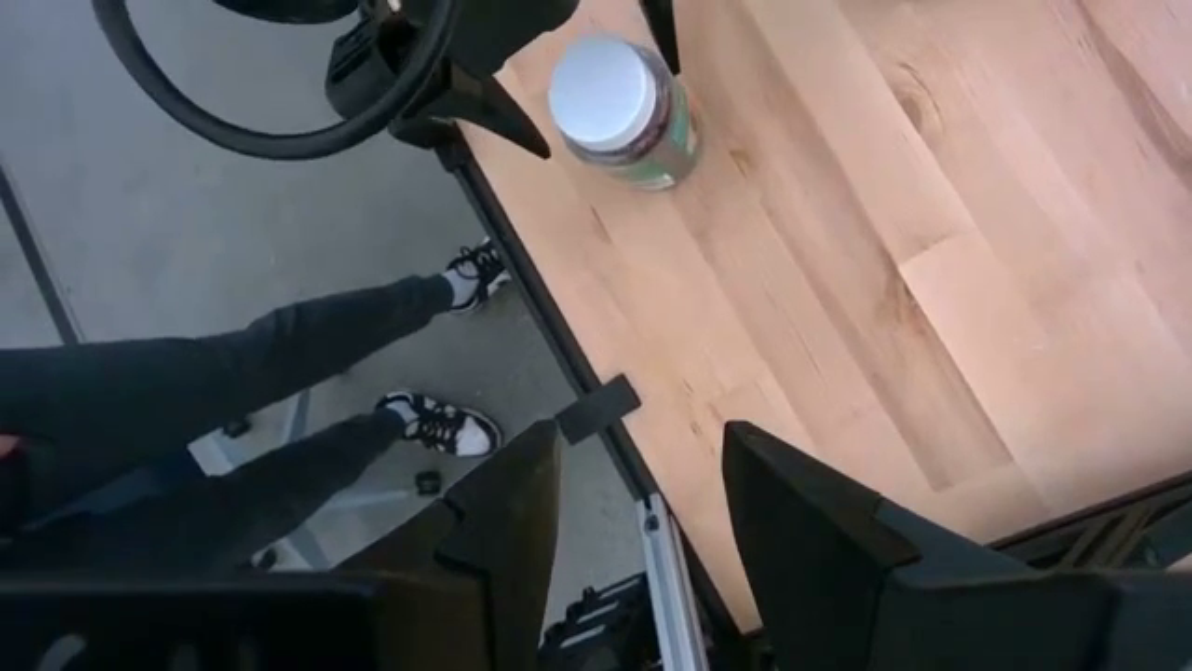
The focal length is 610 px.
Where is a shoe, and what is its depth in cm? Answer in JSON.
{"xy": [449, 427], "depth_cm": 136.7}
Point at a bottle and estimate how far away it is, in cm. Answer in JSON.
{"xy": [623, 118], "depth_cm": 27.9}
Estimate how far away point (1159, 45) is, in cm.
29.9
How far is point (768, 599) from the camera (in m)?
0.09
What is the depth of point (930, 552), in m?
0.06
